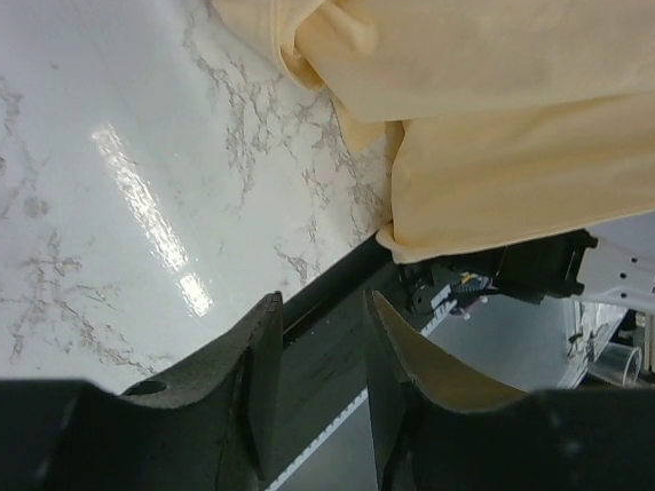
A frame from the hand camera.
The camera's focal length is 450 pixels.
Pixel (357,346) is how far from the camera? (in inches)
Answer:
It's about 18.6 inches away.
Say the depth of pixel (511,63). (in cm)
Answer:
Looks like 29.8 centimetres.
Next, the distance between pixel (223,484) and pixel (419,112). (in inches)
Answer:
Around 12.8 inches, point to point.
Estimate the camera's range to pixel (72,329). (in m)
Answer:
I'd estimate 0.294 metres.
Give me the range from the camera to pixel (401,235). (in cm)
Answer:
I'd estimate 44.9 centimetres.
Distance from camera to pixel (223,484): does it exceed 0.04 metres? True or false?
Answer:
true
